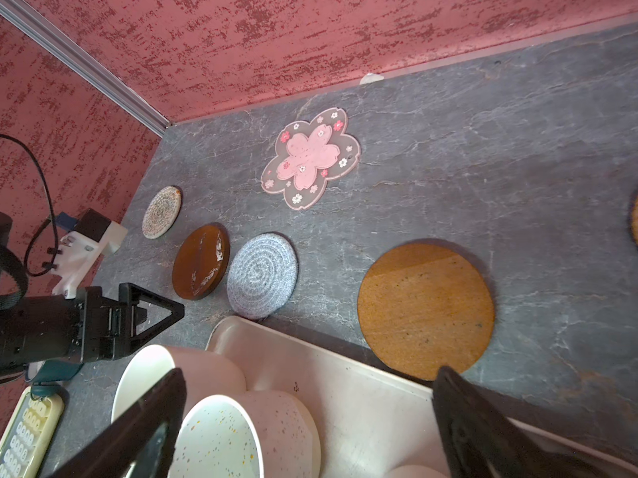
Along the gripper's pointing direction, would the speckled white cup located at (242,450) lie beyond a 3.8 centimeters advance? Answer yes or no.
Yes.
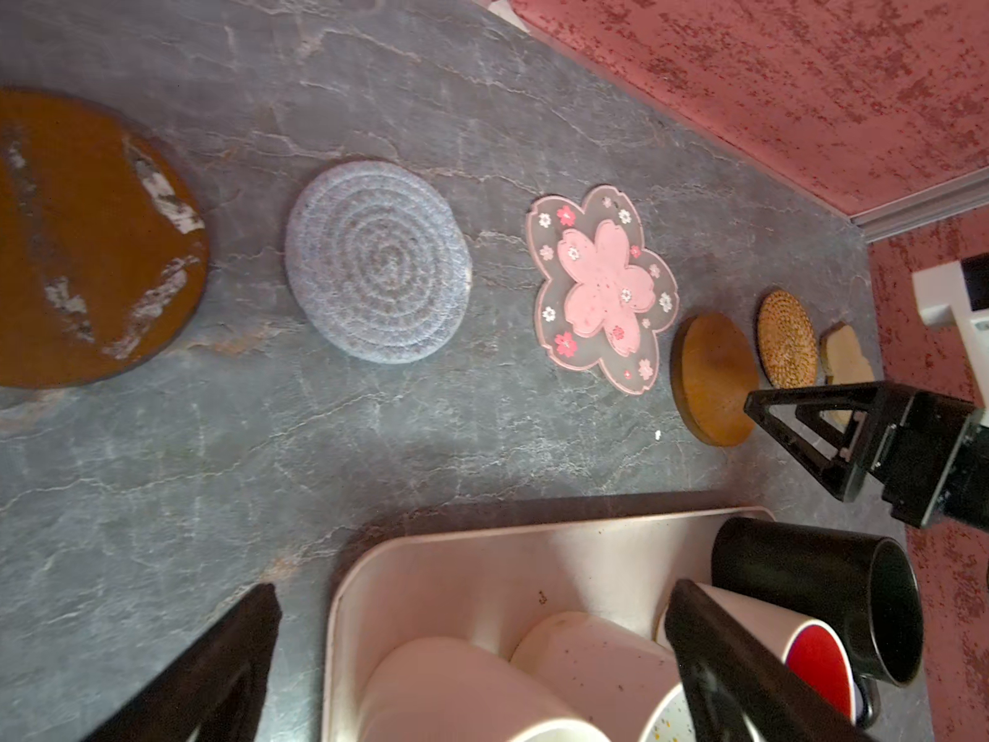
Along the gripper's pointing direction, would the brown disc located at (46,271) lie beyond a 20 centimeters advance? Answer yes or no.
No.
